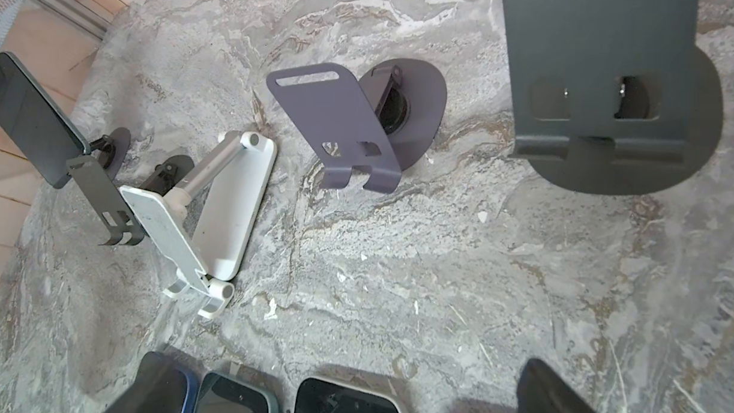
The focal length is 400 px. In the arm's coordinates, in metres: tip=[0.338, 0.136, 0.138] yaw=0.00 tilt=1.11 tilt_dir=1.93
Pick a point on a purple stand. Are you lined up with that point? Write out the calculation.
Purple stand: pixel (332, 123)
Where the gripper would land if it went straight down: (499, 391)
Gap right in the image ≈ -0.053 m
Gap up in the image ≈ 0.126 m
Image right, in the arm's axes = (cos(yaw), sin(yaw)) = (cos(0.00), sin(0.00)) = (1.000, 0.000)
Image up, in the arm's axes = (-sin(yaw), cos(yaw)) = (0.000, 1.000)
Move = gap right * image right + gap up * image up = -0.053 * (1.000, 0.000) + 0.126 * (0.000, 1.000) = (-0.053, 0.126) m
Target = tip + move = (0.338, 0.136) + (-0.053, 0.126) = (0.285, 0.262) m
Distance to move = sqrt((-0.053)^2 + 0.126^2) = 0.137 m
Lined up (within 0.02 m)? 0.137 >= 0.02, so no
